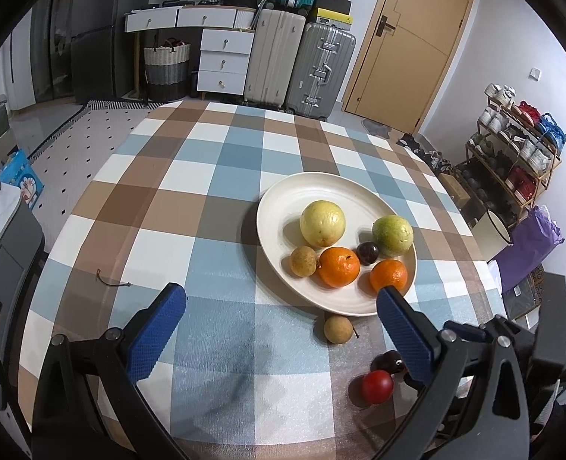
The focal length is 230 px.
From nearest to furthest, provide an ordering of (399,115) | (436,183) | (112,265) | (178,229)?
(112,265)
(178,229)
(436,183)
(399,115)

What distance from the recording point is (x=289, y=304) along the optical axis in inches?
8.13

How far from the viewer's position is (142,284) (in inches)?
7.08

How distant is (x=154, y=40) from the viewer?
1.346 metres

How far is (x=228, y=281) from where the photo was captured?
0.207 metres

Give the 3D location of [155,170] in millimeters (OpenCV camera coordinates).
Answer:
(-177, -80, 276)

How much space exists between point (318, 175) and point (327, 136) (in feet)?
0.674

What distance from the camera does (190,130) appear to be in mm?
360

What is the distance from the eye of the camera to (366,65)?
1.784 m

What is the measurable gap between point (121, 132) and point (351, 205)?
1.541 meters

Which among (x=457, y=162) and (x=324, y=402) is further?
(x=457, y=162)

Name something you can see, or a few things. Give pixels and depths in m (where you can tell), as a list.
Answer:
- small twig (109, 284): 0.167 m
- shoe rack (511, 164)
- white plate (287, 194): 0.282 m
- brown fruit (337, 329): 0.176 m

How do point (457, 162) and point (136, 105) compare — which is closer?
point (136, 105)

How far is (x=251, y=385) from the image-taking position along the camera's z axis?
0.497 feet

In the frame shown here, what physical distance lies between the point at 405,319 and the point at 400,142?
2303mm

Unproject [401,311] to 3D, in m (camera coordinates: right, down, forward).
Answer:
(0.050, 0.035, 0.084)

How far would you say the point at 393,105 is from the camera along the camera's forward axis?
212.7cm

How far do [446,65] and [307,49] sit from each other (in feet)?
6.107
